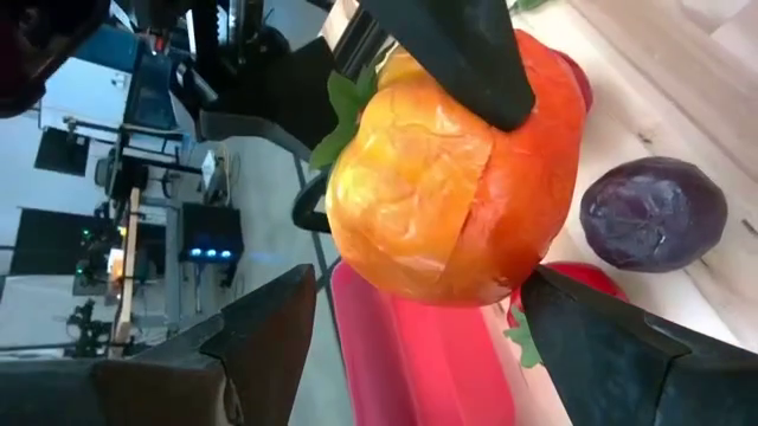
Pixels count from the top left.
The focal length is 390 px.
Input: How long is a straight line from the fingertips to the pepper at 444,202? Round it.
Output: approx. 4 cm
